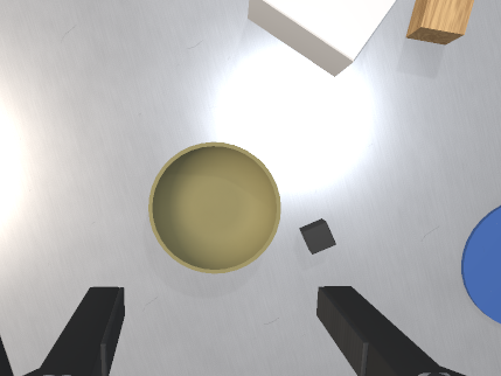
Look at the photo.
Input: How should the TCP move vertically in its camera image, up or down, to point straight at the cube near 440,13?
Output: up
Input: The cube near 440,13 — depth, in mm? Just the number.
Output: 308
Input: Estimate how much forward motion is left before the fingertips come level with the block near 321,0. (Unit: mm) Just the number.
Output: 172
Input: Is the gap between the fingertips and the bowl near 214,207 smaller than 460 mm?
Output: Yes.
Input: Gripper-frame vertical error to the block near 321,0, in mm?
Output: up 126
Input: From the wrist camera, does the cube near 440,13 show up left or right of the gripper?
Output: right
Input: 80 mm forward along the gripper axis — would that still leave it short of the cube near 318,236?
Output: Yes.
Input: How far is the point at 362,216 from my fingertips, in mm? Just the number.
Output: 248
